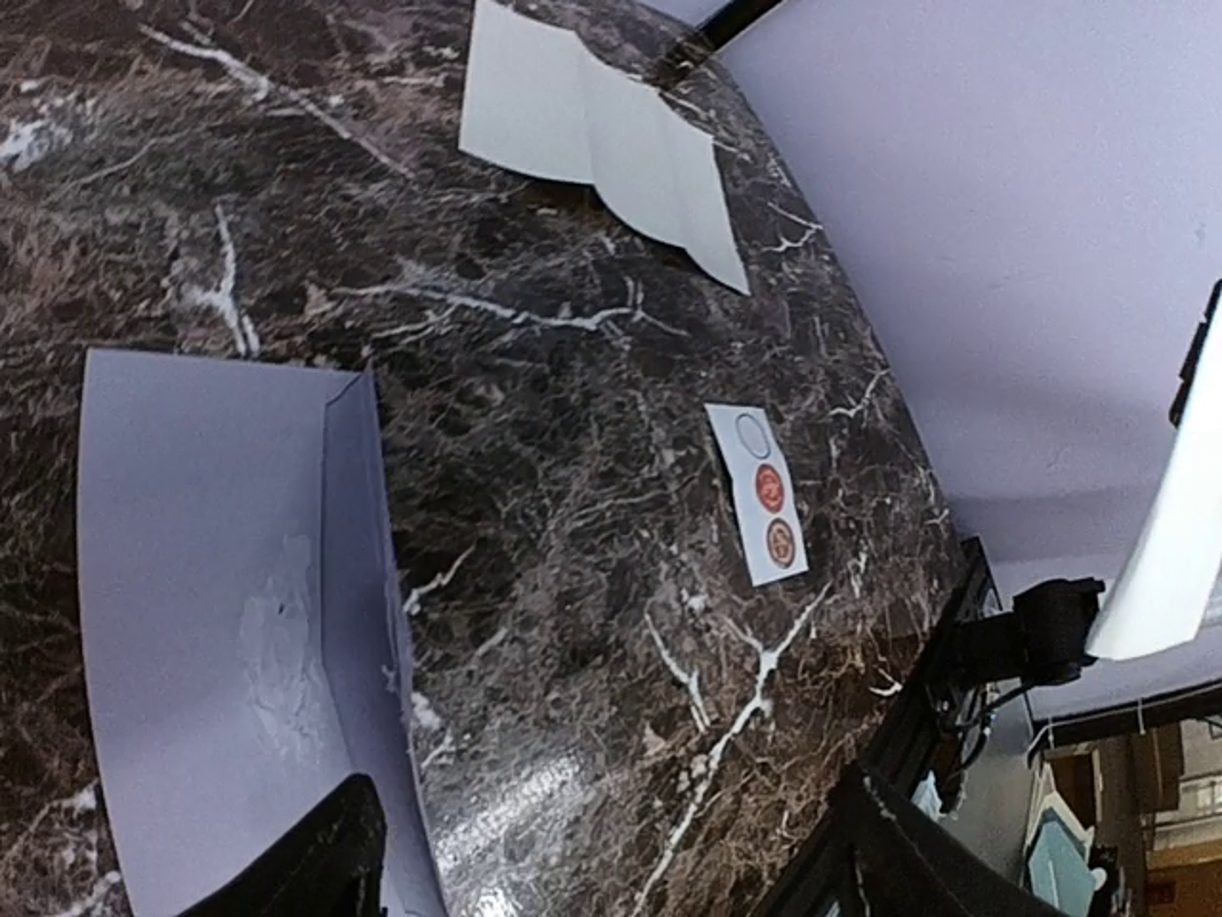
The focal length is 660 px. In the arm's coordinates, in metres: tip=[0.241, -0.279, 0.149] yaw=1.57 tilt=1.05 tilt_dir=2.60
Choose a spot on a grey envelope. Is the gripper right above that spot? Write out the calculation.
Grey envelope: at (249, 640)
Spot straight below the gripper: (323, 759)
Offset right in the image: about -0.029 m
Offset up in the image: about 0.037 m
Image right, in the arm's axes = (cos(yaw), sin(yaw)) = (cos(1.57), sin(1.57)) = (0.001, 1.000)
Image up, in the arm's axes = (-sin(yaw), cos(yaw)) = (-1.000, 0.001)
Move = offset right * image right + offset up * image up = -0.029 * (0.001, 1.000) + 0.037 * (-1.000, 0.001) = (-0.037, -0.029) m
Target = tip + move = (0.241, -0.279) + (-0.037, -0.029) = (0.204, -0.308) m
Distance to move = sqrt((-0.037)^2 + (-0.029)^2) = 0.047 m
Lined up (within 0.02 m)? 0.047 >= 0.02, so no
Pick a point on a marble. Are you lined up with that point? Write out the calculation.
Marble: at (235, 180)
Spot straight below the gripper: (323, 759)
Offset right in the image: about -0.080 m
Offset up in the image: about 0.218 m
Image right, in the arm's axes = (cos(yaw), sin(yaw)) = (cos(1.57), sin(1.57)) = (0.001, 1.000)
Image up, in the arm's axes = (-sin(yaw), cos(yaw)) = (-1.000, 0.001)
Move = offset right * image right + offset up * image up = -0.080 * (0.001, 1.000) + 0.218 * (-1.000, 0.001) = (-0.218, -0.080) m
Target = tip + move = (0.241, -0.279) + (-0.218, -0.080) = (0.023, -0.359) m
Distance to move = sqrt((-0.218)^2 + (-0.080)^2) = 0.232 m
Lined up (within 0.02 m)? 0.232 >= 0.02, so no
